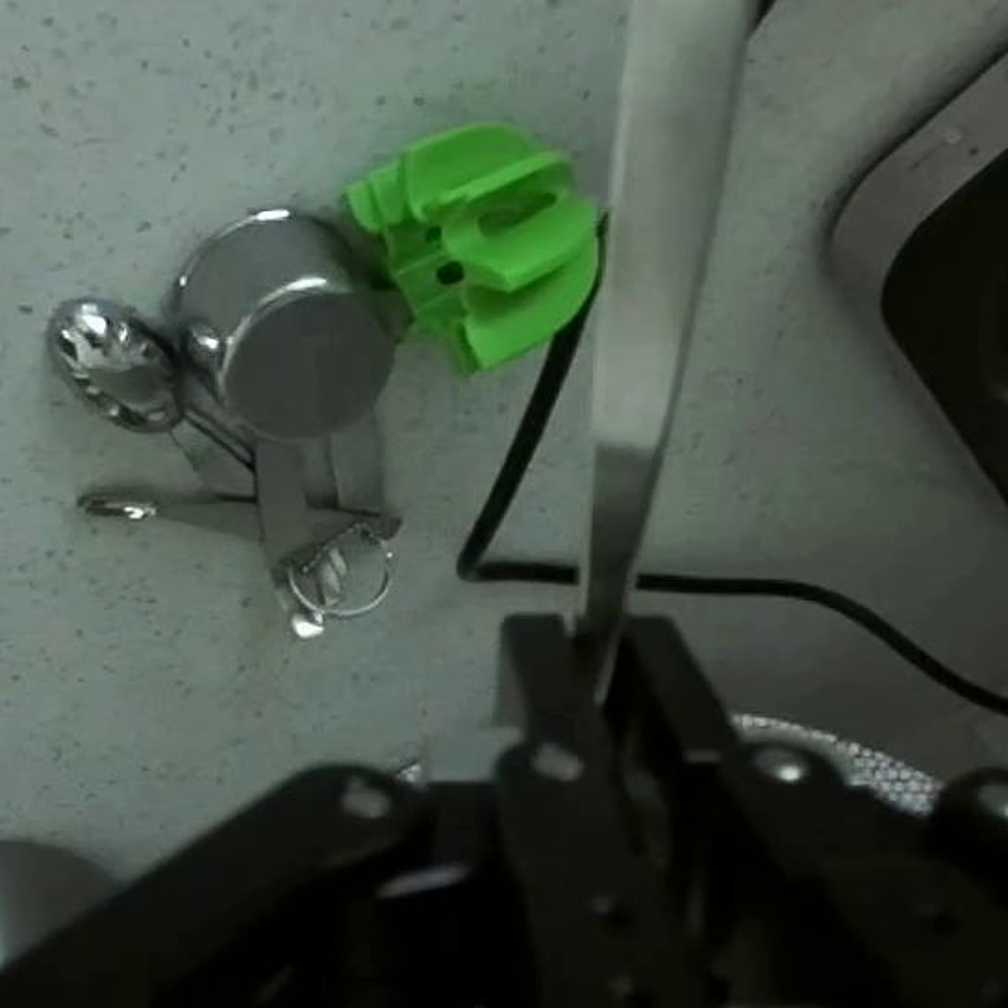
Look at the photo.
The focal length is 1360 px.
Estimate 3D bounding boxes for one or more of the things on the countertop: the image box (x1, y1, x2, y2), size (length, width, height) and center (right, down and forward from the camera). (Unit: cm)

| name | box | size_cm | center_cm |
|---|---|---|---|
| green plastic clip | [345, 122, 598, 374] | [4.9, 4.0, 5.6] | [-0.8, -7.1, 33.5] |

